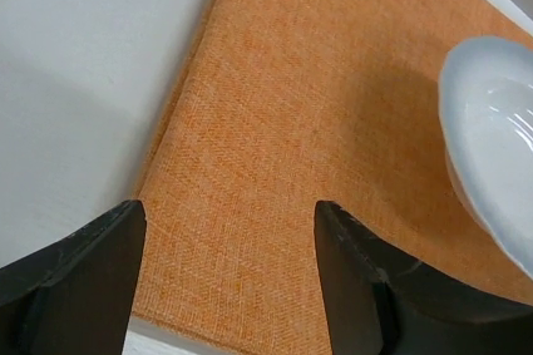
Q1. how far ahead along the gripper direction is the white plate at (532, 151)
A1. About 13.4 cm.

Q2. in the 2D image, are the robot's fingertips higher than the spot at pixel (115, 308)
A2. Yes.

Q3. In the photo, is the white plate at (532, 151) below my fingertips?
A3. No.

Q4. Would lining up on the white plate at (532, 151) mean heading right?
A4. yes

